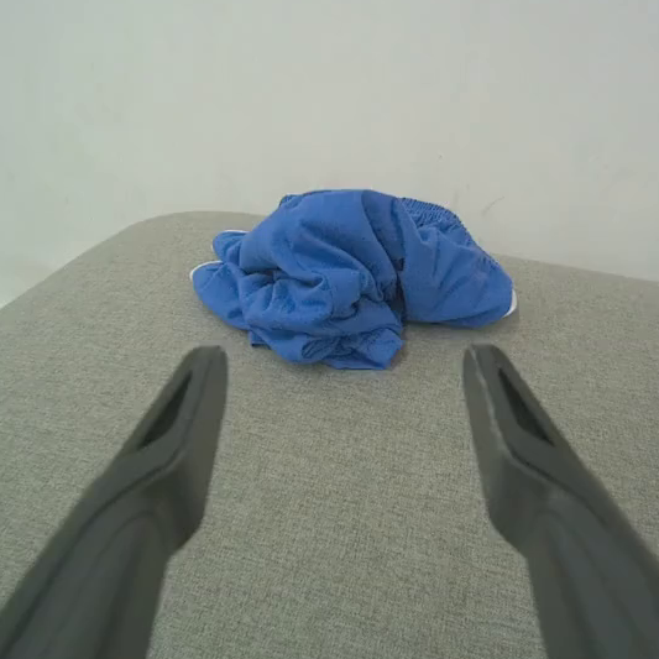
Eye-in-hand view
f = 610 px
Question: Quick check: width of the garment near (362, 261)?
Answer: approximately 9.9 cm

Question: Longest visible extent of the garment near (362, 261)?
Answer: approximately 20.8 cm

Question: What's the range from the camera to the garment near (362, 261)?
Answer: approximately 33.2 cm

